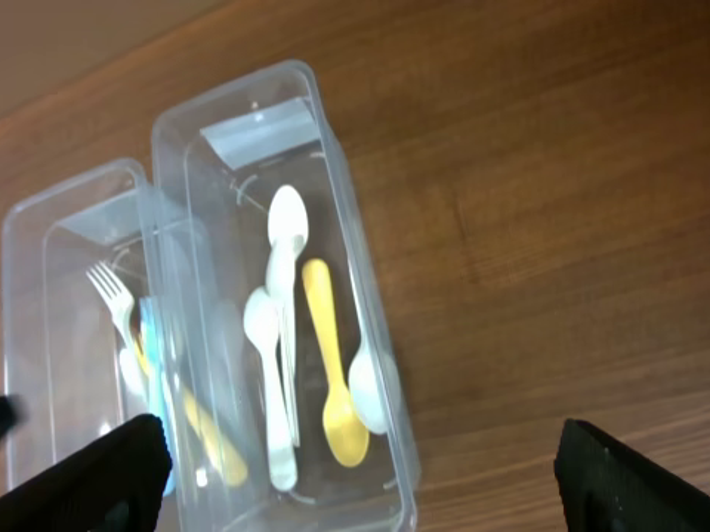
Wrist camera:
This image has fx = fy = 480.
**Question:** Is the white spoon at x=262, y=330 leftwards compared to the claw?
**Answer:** Yes.

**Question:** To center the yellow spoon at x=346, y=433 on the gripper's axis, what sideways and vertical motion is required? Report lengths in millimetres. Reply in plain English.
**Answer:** The sideways and vertical offset from the gripper's axis to the yellow spoon at x=346, y=433 is 12 millimetres to the left and 186 millimetres down.

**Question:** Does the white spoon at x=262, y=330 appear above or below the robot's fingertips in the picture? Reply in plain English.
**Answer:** In the picture, the white spoon at x=262, y=330 is above the robot's fingertips.

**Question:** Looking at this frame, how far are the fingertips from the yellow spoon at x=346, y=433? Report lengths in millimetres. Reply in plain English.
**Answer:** Measured from the fingertips, the yellow spoon at x=346, y=433 is 269 millimetres away.

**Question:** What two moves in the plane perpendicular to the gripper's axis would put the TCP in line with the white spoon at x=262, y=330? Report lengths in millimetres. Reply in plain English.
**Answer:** In the tool frame, pointing the fingers straight at the white spoon at x=262, y=330 calls for a shift of 83 millimetres to the left and 142 millimetres down.

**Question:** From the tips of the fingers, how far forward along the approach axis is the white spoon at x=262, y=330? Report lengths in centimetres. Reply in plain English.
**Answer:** The axial distance from the jaws to the white spoon at x=262, y=330 is 26.4 centimetres.

